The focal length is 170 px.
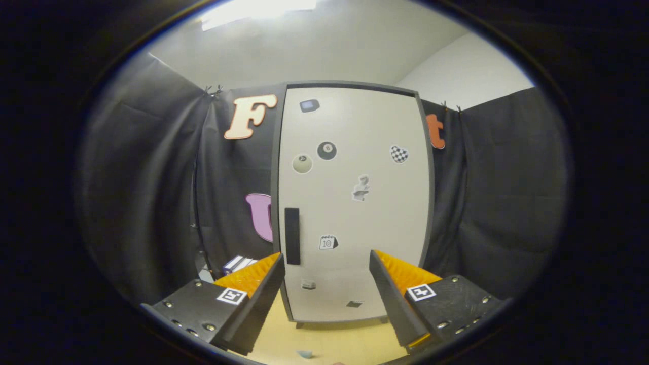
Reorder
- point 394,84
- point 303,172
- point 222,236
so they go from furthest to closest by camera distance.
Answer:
point 394,84, point 222,236, point 303,172

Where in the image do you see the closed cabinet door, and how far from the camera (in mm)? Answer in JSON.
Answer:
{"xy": [355, 203], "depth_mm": 336}

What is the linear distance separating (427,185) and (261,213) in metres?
0.716

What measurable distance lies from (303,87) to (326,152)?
0.217 meters

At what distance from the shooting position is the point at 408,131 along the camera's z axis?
34.0cm

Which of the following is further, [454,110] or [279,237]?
[454,110]

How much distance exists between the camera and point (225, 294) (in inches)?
2.46

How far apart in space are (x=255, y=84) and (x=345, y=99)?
2.683 ft

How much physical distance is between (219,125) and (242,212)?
586mm

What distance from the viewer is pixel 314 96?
34.2 cm

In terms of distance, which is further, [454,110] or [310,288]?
[454,110]

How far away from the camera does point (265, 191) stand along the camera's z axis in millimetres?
783

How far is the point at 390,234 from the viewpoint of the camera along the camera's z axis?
0.337 metres

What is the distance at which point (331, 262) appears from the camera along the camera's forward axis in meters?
0.338

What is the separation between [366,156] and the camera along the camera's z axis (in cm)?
33.7

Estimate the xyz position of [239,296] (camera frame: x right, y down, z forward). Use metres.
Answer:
(-0.050, 0.070, 0.064)

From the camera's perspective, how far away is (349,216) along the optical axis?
0.336 metres

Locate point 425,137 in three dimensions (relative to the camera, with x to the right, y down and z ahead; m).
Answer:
(0.237, -0.145, 0.341)
